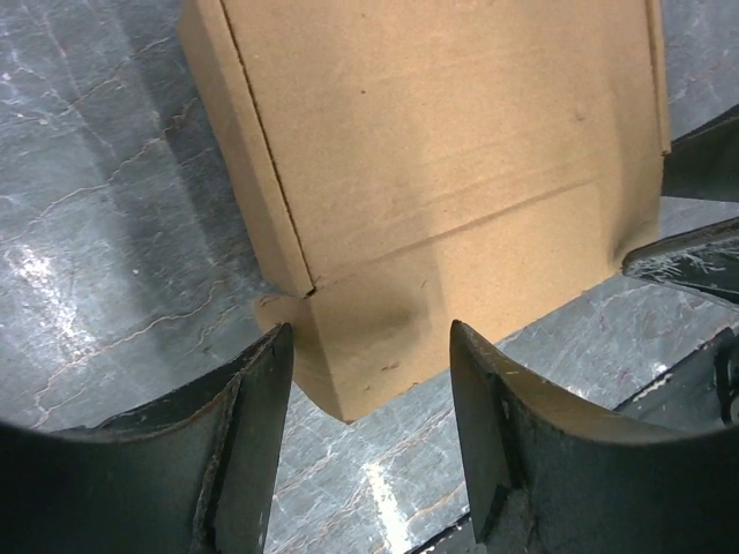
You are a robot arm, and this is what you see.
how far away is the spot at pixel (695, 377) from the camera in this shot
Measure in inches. 13
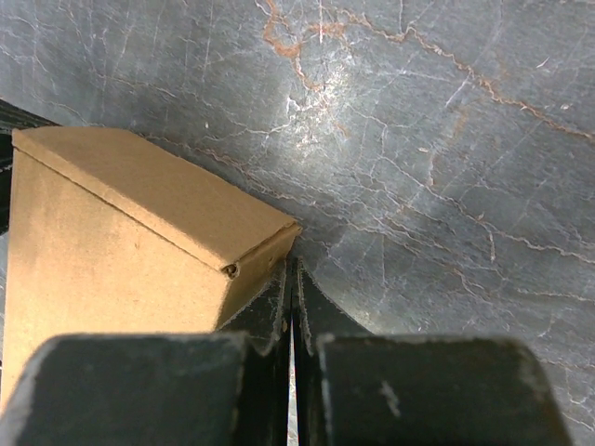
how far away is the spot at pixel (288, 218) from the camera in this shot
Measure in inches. 5
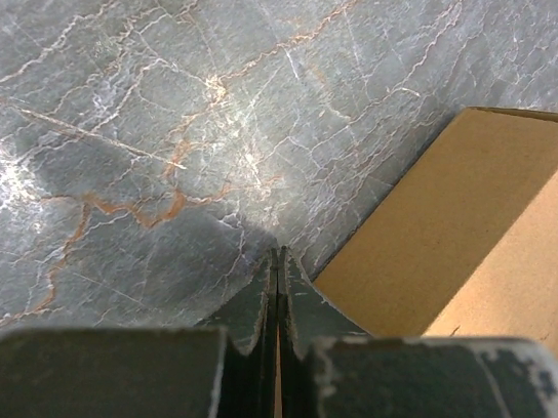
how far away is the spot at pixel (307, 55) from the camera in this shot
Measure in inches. 5
